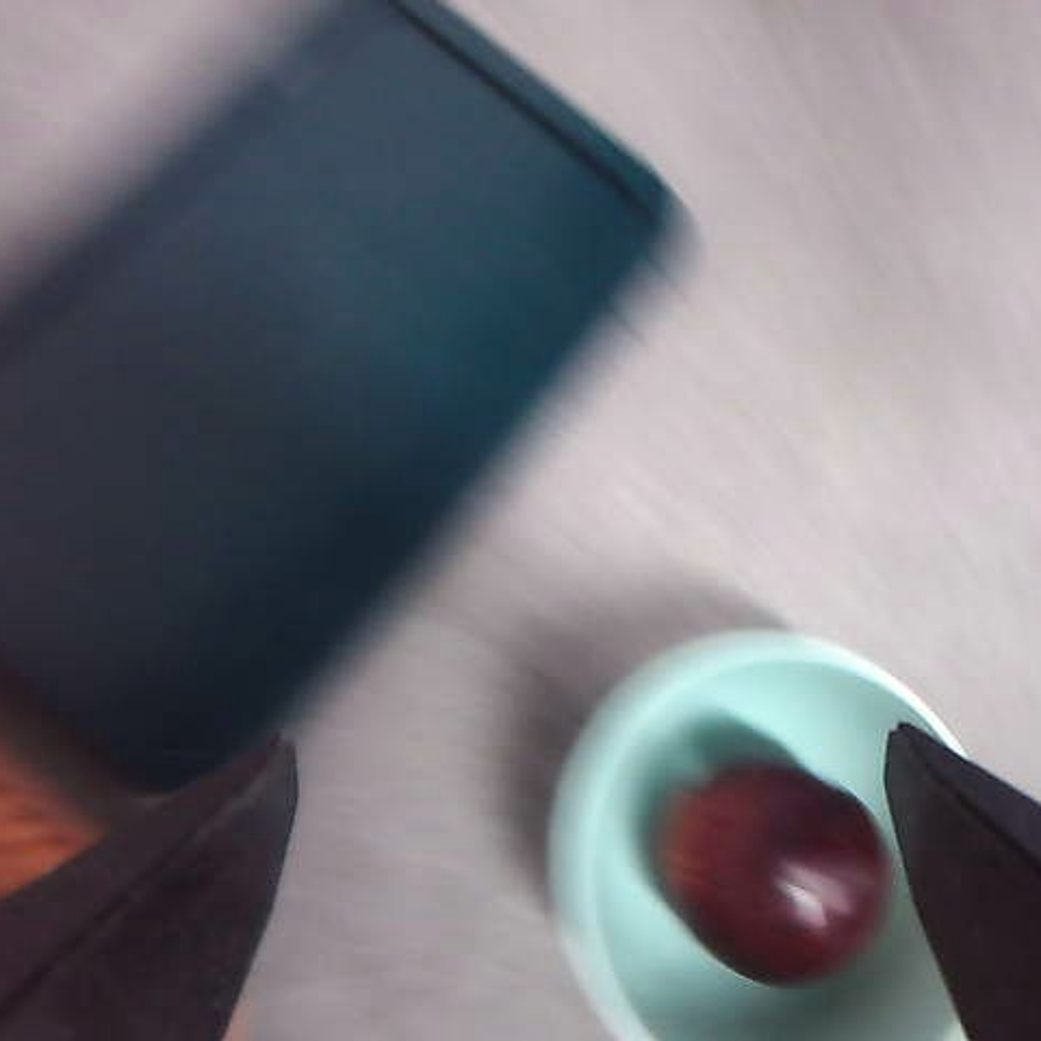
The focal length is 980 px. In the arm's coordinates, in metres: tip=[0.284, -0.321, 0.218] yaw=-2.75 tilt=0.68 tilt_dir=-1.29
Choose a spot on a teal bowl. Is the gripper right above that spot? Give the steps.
Teal bowl: pixel (740, 695)
Going straight down, the gripper lands at: (543, 812)
Offset right in the image ≈ 0.063 m
Offset up in the image ≈ 0.036 m
Image right, in the arm's axes = (cos(yaw), sin(yaw)) = (cos(-2.75), sin(-2.75)) = (-0.924, -0.382)
Image up, in the arm's axes = (-sin(yaw), cos(yaw)) = (0.382, -0.924)
Move = offset right · image right + offset up · image up = 0.063 · (-0.924, -0.382) + 0.036 · (0.382, -0.924) = (-0.044, -0.057) m
Goal = tip + move = (0.284, -0.321) + (-0.044, -0.057) = (0.240, -0.378) m
Distance to move = √((-0.044)² + (-0.057)²) = 0.072 m
Lined up (within 0.02 m)? 0.072 ≥ 0.02, so no
